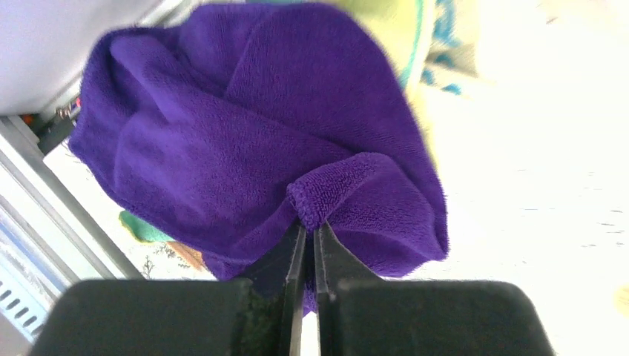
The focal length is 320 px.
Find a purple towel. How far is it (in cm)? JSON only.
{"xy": [248, 131], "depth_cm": 15.6}
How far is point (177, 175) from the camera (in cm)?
16.2
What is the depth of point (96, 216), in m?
0.274
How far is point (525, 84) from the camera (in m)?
0.228
